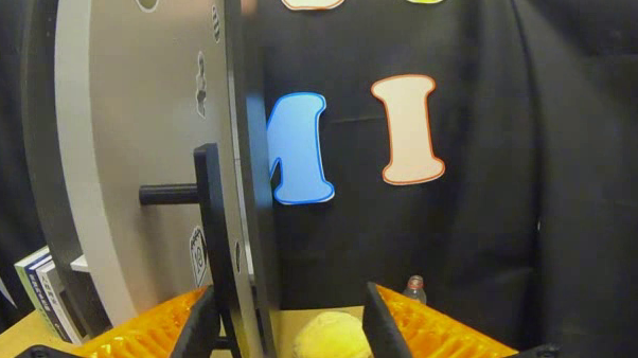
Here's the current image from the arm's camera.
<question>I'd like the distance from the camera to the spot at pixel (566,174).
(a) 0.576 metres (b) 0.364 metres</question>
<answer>a</answer>
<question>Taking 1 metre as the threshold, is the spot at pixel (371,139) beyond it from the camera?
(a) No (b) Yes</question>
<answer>a</answer>
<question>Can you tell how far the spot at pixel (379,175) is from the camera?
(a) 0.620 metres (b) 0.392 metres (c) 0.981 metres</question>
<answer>a</answer>
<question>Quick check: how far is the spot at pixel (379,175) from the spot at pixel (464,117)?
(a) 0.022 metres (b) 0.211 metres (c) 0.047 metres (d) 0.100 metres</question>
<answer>b</answer>
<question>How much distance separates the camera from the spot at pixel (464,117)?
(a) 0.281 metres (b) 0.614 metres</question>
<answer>b</answer>
